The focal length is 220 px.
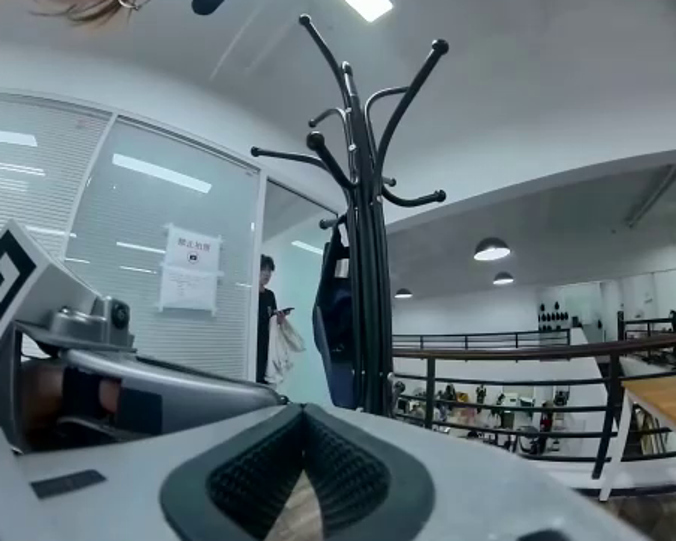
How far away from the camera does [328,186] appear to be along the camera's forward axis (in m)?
2.279

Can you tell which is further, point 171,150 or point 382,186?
point 171,150

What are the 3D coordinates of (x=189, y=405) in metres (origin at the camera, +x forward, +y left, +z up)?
(0.068, 0.059, -0.054)

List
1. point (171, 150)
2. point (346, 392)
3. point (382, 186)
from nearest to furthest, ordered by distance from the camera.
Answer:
point (346, 392), point (382, 186), point (171, 150)

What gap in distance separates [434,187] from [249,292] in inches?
70.28

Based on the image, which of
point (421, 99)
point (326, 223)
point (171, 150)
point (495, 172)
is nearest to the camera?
point (326, 223)

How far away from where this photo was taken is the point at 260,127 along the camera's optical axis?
174.0 centimetres

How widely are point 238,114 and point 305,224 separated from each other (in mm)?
1148

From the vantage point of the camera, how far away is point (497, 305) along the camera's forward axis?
483.8 cm

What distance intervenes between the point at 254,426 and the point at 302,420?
0.026m

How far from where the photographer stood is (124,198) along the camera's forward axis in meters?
0.903

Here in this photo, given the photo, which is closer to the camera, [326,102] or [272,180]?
[272,180]

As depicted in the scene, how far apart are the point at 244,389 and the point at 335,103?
9.206ft

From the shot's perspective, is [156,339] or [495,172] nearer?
[156,339]

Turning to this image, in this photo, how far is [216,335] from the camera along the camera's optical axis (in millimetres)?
1181

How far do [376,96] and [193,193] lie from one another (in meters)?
1.266

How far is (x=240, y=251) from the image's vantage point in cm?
141.7

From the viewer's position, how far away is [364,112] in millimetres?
398

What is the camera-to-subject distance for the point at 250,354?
1318mm

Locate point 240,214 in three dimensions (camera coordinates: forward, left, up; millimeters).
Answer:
(1468, 673, 405)

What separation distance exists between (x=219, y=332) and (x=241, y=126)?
1.610 m

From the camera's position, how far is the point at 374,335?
0.954ft

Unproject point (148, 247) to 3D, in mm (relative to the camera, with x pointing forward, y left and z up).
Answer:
(975, 1016, 152)
